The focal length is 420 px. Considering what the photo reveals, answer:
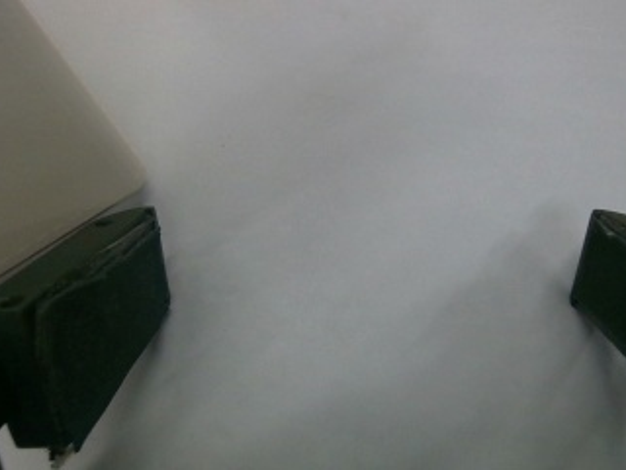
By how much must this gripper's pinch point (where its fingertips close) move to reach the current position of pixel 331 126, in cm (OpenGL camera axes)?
(-1.3, 3.5, -0.1)

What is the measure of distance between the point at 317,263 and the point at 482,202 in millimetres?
44

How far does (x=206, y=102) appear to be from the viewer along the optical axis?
11.6cm

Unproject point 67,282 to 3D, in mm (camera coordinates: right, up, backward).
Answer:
(-34, -7, -62)

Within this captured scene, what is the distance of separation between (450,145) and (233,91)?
61 millimetres

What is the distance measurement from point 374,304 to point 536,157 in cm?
5.9

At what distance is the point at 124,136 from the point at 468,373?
10.1cm

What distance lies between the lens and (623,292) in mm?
70

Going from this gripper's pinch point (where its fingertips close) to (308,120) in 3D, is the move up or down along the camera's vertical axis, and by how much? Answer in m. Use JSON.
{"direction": "up", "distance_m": 0.037}

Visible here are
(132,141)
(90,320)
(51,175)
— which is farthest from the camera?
(132,141)

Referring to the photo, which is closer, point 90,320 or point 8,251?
point 90,320

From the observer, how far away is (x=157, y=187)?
0.348 ft

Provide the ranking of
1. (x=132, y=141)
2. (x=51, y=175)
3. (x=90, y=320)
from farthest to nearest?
(x=132, y=141) > (x=51, y=175) > (x=90, y=320)

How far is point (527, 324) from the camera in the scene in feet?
0.29

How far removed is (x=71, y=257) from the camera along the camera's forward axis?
0.07 m

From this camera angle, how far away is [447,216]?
101 mm

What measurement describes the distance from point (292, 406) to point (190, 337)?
0.03 m

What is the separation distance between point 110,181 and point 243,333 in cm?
4.5

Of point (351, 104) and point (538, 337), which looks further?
point (351, 104)

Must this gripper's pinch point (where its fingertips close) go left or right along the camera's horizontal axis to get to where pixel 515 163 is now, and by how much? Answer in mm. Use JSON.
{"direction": "right", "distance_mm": 35}

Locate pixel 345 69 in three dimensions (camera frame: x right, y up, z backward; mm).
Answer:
(9, 47, -120)

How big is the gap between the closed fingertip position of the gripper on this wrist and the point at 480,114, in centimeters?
4.8

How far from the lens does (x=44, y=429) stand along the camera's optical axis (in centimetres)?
5.9

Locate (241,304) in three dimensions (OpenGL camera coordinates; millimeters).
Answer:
(-15, -15, -93)

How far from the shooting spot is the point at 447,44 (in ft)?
0.41

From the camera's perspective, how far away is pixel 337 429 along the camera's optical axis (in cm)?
8.3

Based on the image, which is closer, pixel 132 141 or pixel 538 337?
pixel 538 337
